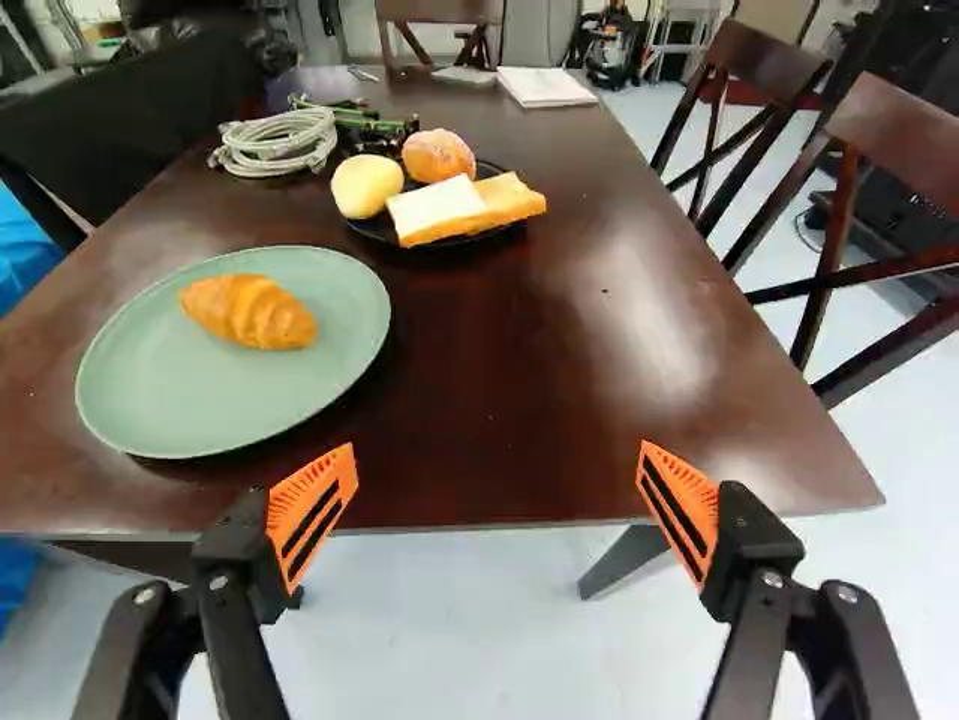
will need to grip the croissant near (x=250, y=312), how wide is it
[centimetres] 6.7 centimetres
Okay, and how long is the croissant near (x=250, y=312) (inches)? 4.4 inches
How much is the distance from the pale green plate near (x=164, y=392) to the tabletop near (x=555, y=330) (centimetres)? 34.3 centimetres
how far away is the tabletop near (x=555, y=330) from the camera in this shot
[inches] 13.9 inches
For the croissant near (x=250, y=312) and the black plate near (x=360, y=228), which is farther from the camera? the black plate
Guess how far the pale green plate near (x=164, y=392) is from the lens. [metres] 0.290 metres
